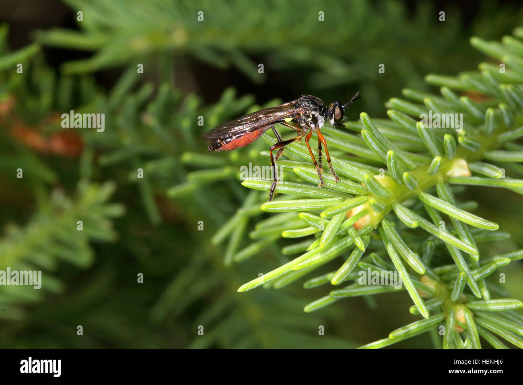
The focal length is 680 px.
what is distance of the robber fly to the camera
Answer:
roughly 2.5 inches
real length of the robber fly?
Answer:
roughly 0.6 inches
